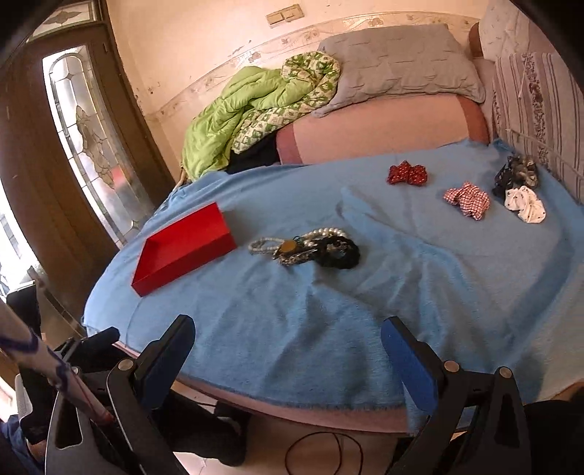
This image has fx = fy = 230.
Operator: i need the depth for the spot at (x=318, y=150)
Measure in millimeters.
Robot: 734
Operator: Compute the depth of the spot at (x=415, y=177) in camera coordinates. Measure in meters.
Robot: 0.387
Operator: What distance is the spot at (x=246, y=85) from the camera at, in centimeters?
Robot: 72.5
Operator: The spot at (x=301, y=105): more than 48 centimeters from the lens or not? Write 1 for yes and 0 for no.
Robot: 1
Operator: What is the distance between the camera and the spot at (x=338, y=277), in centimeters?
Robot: 27.8
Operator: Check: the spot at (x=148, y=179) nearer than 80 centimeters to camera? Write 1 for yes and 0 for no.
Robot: 0
